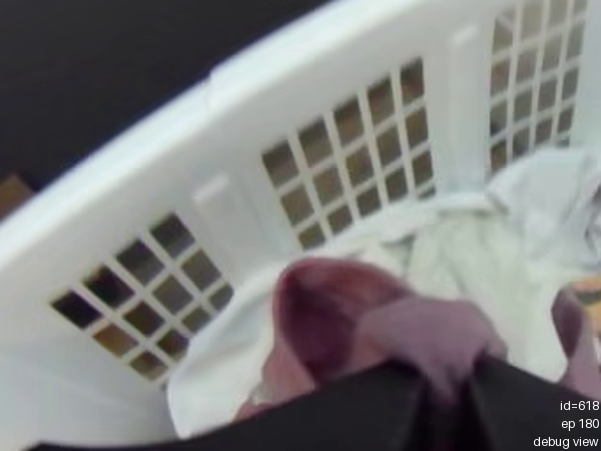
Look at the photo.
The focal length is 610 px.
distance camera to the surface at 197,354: 36 centimeters
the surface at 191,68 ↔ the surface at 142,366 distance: 71 centimeters
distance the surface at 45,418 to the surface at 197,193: 16 centimeters
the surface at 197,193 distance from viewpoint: 29 centimeters
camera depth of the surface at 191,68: 98 centimeters
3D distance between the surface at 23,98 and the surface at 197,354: 64 centimeters
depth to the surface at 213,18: 93 centimeters
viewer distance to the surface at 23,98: 83 centimeters
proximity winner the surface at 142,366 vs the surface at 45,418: The surface at 45,418
